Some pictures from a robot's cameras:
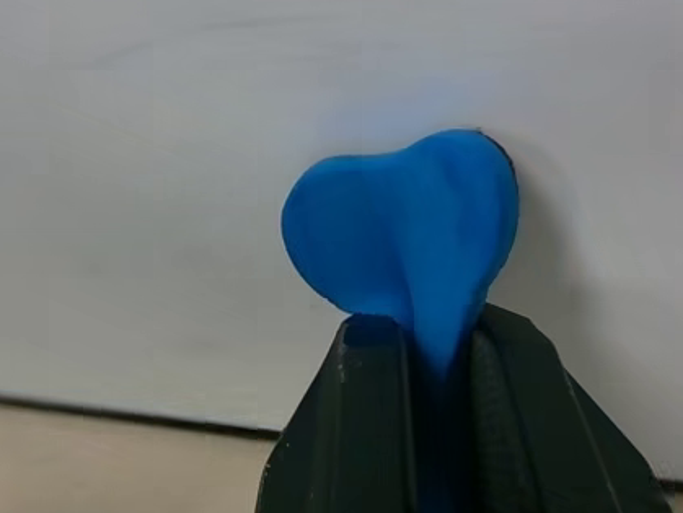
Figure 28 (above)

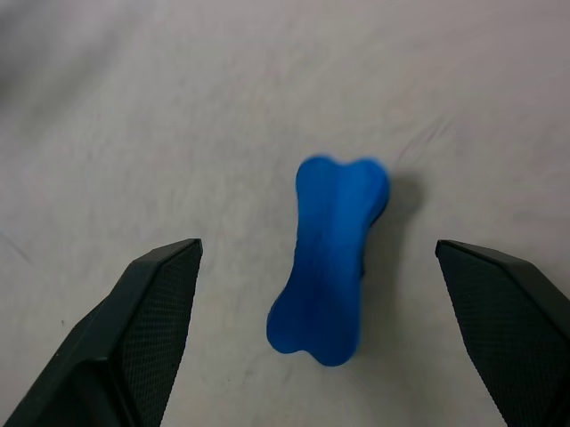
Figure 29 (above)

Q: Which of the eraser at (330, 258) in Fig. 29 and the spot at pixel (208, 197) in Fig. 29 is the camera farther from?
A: spot at pixel (208, 197) in Fig. 29
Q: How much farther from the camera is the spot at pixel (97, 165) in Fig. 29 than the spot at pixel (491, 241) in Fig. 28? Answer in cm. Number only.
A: 13.5
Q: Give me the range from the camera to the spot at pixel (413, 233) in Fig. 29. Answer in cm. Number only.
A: 13.4
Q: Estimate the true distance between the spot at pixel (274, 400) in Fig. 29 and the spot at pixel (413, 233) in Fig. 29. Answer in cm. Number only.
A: 8.5
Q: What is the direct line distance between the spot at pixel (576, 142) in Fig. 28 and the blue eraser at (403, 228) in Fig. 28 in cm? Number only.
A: 2.8
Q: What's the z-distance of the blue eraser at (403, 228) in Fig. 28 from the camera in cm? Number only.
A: 8.8
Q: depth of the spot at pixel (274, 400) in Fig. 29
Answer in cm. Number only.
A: 13.7
